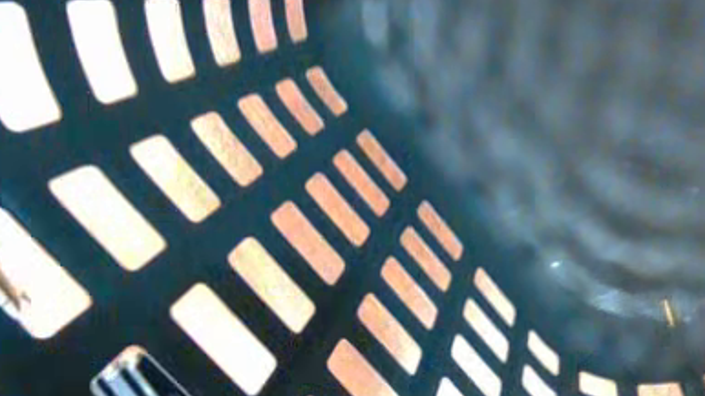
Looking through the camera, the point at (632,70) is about 21.7 cm away.
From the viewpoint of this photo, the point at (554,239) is 24.8 cm away.
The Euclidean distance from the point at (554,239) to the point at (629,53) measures 8.0 cm.
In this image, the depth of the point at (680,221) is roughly 22.9 cm.
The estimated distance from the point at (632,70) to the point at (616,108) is 1.5 cm.
